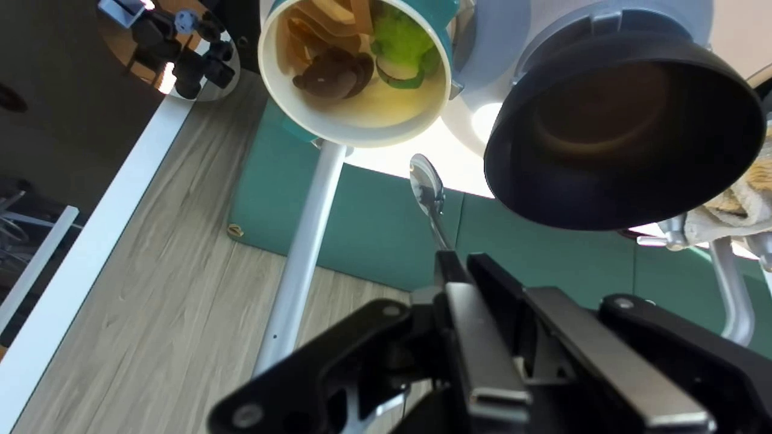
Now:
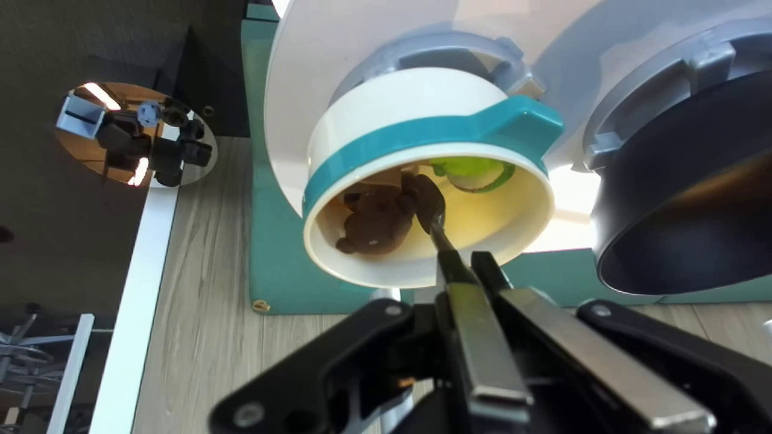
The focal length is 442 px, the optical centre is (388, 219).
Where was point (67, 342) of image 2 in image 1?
[46, 228]
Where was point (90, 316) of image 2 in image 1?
[74, 209]
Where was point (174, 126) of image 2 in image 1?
[206, 41]
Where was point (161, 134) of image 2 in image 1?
[194, 48]
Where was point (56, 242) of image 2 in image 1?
[64, 125]
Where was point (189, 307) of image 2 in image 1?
[169, 212]
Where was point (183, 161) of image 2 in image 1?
[205, 76]
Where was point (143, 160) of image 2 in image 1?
[169, 64]
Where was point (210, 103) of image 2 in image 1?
[246, 34]
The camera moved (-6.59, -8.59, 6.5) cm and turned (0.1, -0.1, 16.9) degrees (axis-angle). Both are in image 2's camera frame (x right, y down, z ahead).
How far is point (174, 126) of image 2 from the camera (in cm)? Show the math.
Same point in image 1: (206, 41)
Lens distortion: small
Without the rotation = (206, 41) rotated by (-0.1, 0.1, -16.9) degrees = (163, 102)
Disparity in y = 102 − 126 = -24 px
Pixels from centre = 102 − 219 = -117 px
Depth = (focal length × move down − pixels from centre × move ahead) ÷ disparity = (442 × (-8.59) − (-117) × 6.5) ÷ (-24) = (-3796.78 − (-760.5)) ÷ (-24) = -3036.28 ÷ (-24) = 126.5 cm
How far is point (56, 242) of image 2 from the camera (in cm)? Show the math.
Same point in image 1: (64, 125)
Lens distortion: small
Without the rotation = (64, 125) rotated by (-0.1, 0.1, -16.9) degrees = (52, 224)
Disparity in y = 224 − 242 = -18 px
Pixels from centre = 224 − 219 = 5 px
Depth = (focal length × move down − pixels from centre × move ahead) ÷ disparity = (442 × (-8.59) − 5 × 6.5) ÷ (-18) = (-3796.78 − 32.5) ÷ (-18) = -3829.28 ÷ (-18) = 212.7 cm
